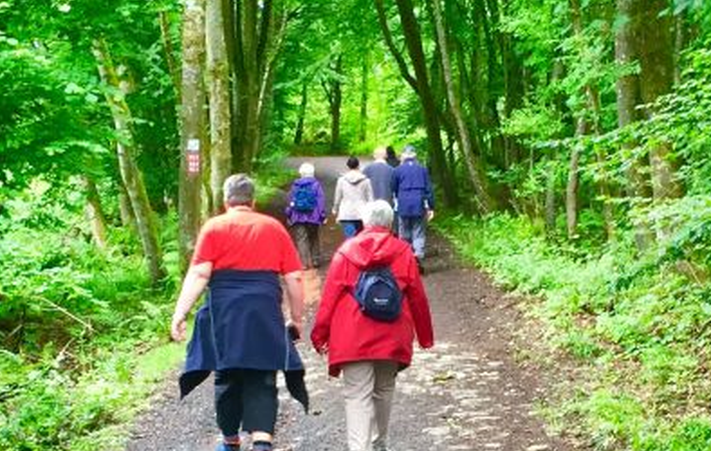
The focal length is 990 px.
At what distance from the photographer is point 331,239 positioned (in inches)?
920

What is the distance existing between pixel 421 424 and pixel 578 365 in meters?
2.13

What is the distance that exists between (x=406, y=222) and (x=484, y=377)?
628cm

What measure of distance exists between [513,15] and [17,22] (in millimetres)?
9165

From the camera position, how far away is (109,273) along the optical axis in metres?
16.7

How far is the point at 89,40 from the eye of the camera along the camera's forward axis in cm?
1373

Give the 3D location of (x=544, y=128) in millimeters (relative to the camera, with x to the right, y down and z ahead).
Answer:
(3450, -1771, 17963)

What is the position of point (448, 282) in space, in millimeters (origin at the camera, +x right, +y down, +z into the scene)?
(1533, 921, 16432)

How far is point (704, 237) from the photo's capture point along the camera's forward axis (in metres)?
5.86

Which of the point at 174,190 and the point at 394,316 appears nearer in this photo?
the point at 394,316

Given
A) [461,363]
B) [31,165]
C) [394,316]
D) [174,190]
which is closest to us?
[394,316]

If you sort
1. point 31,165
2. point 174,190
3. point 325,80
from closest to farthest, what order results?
point 31,165 → point 174,190 → point 325,80

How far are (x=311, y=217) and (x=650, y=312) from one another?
24.4ft

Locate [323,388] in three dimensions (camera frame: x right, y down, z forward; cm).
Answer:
(-31, 161, 1001)

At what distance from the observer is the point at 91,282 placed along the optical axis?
15.3 m

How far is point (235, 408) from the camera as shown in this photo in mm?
7173

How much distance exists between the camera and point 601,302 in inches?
442

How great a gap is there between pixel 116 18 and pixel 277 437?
25.5 ft

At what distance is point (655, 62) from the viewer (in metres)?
9.75

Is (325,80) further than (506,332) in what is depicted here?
Yes

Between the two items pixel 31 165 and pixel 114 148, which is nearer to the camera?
pixel 31 165

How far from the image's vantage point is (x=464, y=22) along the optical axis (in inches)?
973

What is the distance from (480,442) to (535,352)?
3019 millimetres
